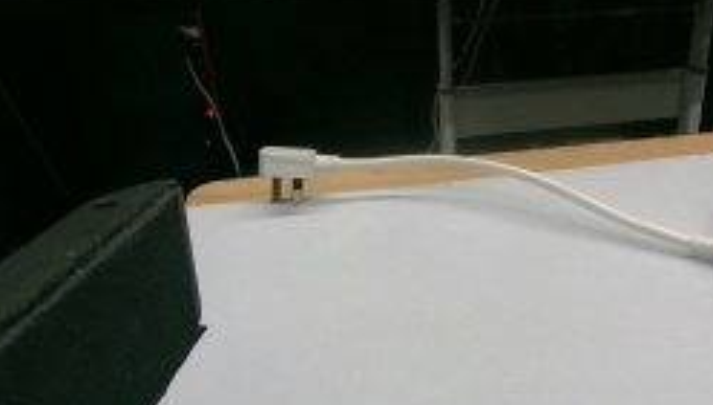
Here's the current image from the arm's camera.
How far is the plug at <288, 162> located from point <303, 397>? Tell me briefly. roughly 20.4 centimeters
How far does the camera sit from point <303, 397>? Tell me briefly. Maybe 26.3 centimeters.
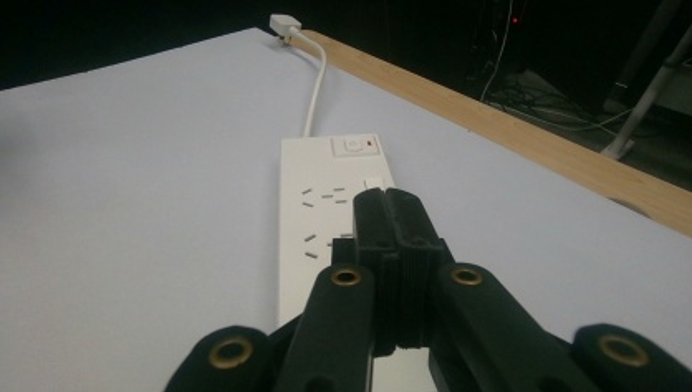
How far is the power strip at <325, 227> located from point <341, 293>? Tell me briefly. roughly 17.1 centimeters
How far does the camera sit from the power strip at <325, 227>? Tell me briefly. Maybe 23.8 centimeters.
